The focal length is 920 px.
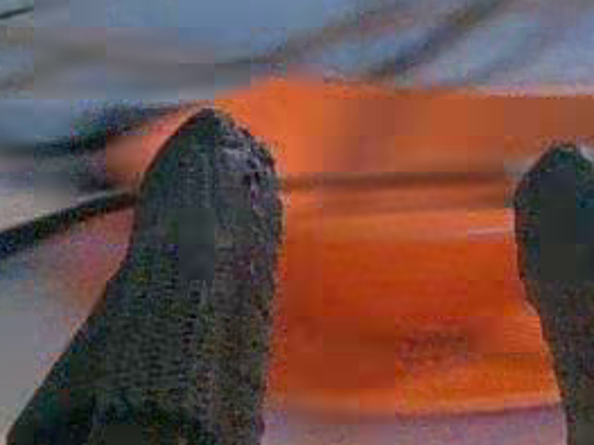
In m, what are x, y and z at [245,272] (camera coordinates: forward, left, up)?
(0.083, 0.005, -0.004)

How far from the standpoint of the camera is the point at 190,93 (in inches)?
19.81

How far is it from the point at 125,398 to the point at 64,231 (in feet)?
1.13

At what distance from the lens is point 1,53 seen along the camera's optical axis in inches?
19.71

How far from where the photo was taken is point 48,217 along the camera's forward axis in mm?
400

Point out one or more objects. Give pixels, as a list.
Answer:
- bowl (391, 272)

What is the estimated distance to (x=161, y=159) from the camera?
0.10 metres

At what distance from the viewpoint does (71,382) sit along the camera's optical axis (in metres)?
0.07

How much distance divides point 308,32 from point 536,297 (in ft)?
1.33

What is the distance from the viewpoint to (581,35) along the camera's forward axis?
0.50 meters

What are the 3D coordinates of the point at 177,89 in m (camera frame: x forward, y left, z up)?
(0.502, 0.066, 0.073)

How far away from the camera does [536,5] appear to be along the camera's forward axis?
488 mm

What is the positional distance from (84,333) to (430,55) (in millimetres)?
444

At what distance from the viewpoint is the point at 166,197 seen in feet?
0.29

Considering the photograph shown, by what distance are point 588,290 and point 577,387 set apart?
0.43 inches
